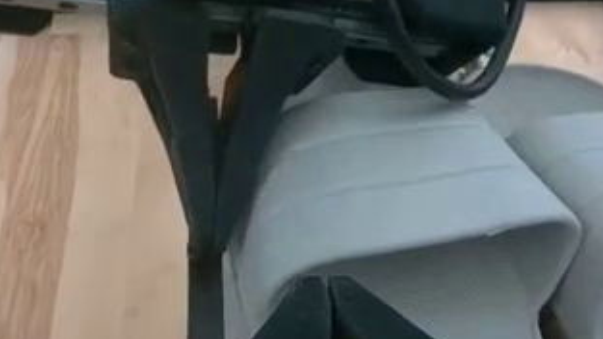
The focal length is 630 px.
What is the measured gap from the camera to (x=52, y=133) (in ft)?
1.552

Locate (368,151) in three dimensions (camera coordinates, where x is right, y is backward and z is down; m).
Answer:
(0.021, -0.202, -0.006)

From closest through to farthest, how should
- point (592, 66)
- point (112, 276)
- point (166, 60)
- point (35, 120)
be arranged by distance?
point (166, 60) → point (112, 276) → point (35, 120) → point (592, 66)

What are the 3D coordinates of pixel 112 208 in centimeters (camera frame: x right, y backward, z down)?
(-13.2, -43.0, 2.8)

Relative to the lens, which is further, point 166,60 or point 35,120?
point 35,120

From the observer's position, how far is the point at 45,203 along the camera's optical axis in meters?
0.428

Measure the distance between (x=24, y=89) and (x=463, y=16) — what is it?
40.1 centimetres

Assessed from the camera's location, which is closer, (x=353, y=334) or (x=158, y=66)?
(x=353, y=334)

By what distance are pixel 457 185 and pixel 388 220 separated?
0.085 feet

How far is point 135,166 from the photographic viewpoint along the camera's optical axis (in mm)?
457

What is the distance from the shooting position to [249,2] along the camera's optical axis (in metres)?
0.195

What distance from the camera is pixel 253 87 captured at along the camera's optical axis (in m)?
0.192

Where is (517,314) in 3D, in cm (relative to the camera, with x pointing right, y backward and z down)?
(7.2, -21.2, 4.9)

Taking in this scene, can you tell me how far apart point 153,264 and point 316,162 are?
240 millimetres

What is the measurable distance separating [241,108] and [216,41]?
25mm

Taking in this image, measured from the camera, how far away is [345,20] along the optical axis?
0.677ft

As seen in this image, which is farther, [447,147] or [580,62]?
[580,62]

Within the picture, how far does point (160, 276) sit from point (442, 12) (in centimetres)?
25.8

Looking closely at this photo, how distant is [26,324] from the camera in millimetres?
368

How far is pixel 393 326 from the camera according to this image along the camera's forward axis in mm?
84

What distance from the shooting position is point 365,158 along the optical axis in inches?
7.83

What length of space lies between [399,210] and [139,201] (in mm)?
290

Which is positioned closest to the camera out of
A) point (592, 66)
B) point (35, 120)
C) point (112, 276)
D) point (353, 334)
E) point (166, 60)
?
point (353, 334)
